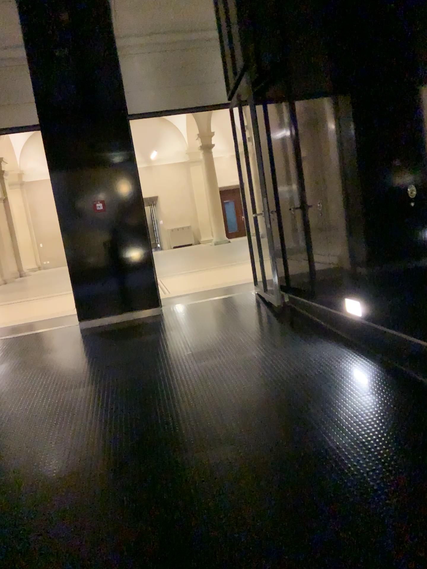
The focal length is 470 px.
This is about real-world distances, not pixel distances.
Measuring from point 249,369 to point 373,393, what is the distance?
96 centimetres

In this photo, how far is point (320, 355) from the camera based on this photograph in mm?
3787

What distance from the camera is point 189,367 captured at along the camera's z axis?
391 cm

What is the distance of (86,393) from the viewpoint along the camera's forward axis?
3.68m

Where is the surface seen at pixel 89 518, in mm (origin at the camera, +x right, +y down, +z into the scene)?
(-587, 1140, 2250)

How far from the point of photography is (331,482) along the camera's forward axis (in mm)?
2236

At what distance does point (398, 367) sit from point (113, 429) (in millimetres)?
2077

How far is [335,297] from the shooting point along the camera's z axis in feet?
13.4

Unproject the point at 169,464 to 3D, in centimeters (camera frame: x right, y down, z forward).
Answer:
(-24, 102, 259)

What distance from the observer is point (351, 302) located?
3.97m

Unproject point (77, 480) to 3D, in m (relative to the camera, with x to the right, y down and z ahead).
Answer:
(-0.74, 1.10, 2.59)

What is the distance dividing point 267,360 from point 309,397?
733 millimetres

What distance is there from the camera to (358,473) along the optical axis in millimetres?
2271

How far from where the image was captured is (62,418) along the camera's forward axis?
331 cm

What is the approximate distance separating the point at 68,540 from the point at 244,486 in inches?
32.8

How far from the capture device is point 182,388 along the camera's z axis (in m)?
3.54
